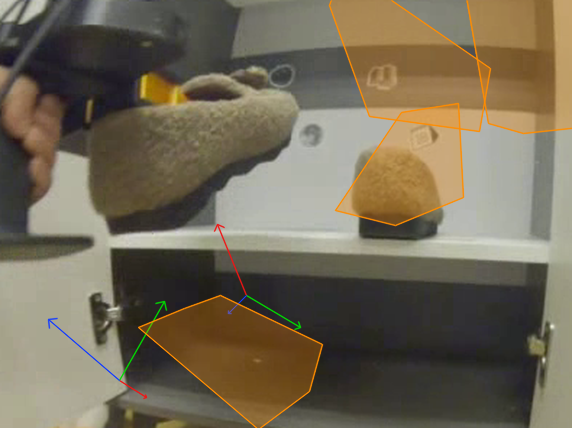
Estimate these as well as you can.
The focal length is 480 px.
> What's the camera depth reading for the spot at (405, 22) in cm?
65.8
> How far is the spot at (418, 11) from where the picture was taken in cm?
65.0
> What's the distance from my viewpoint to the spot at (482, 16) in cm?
61.0
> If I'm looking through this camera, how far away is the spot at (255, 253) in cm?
70.4
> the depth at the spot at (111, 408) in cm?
57.5
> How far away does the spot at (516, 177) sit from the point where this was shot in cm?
58.5
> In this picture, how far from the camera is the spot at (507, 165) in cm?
59.1
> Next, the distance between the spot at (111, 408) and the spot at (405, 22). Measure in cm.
76.8
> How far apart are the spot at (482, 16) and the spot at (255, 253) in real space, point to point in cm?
53.7
